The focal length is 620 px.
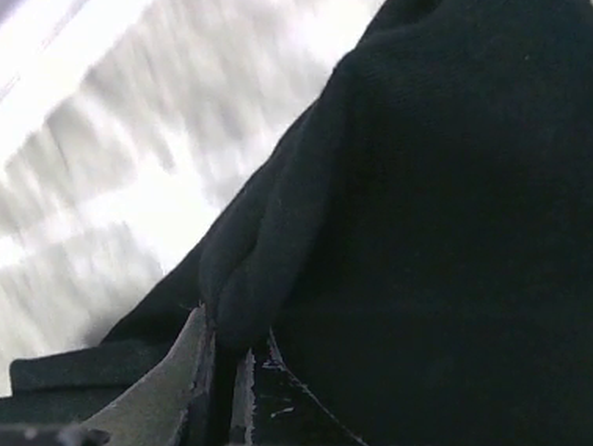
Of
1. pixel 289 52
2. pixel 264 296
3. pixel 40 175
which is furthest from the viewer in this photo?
pixel 40 175

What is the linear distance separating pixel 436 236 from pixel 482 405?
4.7 cm

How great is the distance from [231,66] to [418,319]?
0.083m

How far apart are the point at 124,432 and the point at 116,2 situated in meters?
0.134

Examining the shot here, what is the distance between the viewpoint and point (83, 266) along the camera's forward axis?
0.609ft

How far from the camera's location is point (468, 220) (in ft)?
0.494

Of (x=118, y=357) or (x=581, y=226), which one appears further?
(x=118, y=357)

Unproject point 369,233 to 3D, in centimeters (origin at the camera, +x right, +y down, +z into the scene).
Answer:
(1.8, 0.3, 15.2)

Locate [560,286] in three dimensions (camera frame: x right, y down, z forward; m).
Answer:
(0.065, 0.016, 0.154)

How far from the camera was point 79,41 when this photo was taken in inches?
6.92

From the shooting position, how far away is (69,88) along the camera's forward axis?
0.178m

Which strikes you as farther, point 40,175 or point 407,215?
point 40,175

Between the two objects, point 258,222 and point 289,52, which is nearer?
point 258,222

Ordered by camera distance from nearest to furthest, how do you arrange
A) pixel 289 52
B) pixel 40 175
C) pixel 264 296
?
pixel 264 296
pixel 289 52
pixel 40 175

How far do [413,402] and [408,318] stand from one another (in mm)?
23

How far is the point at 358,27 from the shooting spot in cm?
15.9

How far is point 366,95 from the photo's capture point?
0.141m

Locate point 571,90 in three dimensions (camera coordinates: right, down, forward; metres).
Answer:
(0.060, -0.029, 0.139)

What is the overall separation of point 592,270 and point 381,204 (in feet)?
0.176

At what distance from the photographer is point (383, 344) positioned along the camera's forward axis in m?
0.158

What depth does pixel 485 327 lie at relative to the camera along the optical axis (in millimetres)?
158

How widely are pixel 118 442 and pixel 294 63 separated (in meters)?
0.117

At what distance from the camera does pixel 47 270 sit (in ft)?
0.618
